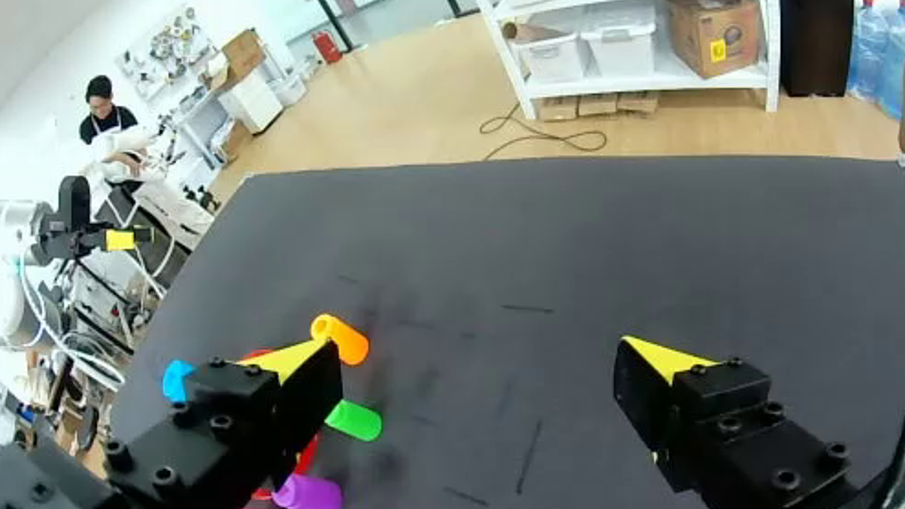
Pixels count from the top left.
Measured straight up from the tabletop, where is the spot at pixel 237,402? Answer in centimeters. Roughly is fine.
around 23 cm
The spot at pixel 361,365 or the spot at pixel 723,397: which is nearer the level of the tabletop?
the spot at pixel 361,365
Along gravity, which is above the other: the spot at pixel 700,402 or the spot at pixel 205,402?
the spot at pixel 205,402
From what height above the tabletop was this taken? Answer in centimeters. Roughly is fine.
around 28 cm
